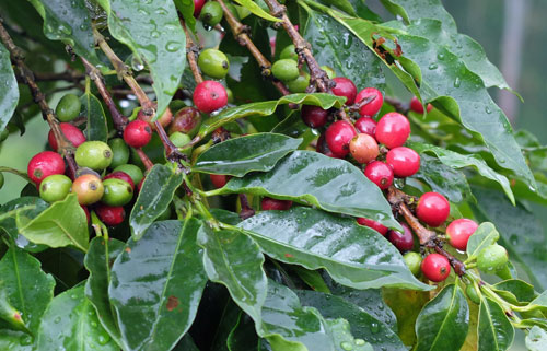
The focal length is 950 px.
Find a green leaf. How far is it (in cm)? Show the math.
Position in the image: (332, 248)
Edges: (246, 220), (430, 288)
Span in the image = sqrt((430 - 246)**2 + (288 - 220)**2) = 196 px
Actual span ~ 7.5 cm
Distance = focal length * actual span / span in the image = 950 * 7.5 / 196 = 36.4 cm
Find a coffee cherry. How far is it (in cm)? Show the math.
Position in the image: (68, 135)
Edges: (47, 138), (83, 135)
Span in the image = sqrt((83 - 47)**2 + (138 - 135)**2) = 36 px
Actual span ~ 1.6 cm
Distance = focal length * actual span / span in the image = 950 * 1.6 / 36 = 42.2 cm
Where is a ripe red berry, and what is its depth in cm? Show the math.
Position in the image: (45, 165)
Edges: (27, 173), (61, 158)
Span in the image = sqrt((61 - 27)**2 + (173 - 158)**2) = 37 px
Actual span ~ 1.5 cm
Distance = focal length * actual span / span in the image = 950 * 1.5 / 37 = 38.5 cm
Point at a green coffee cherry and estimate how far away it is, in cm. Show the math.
Position in the image: (94, 155)
Edges: (76, 154), (112, 156)
Span in the image = sqrt((112 - 76)**2 + (156 - 154)**2) = 36 px
Actual span ~ 1.5 cm
Distance = focal length * actual span / span in the image = 950 * 1.5 / 36 = 39.6 cm
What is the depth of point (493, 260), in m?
0.382
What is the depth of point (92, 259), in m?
0.355
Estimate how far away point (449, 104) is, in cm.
43.1
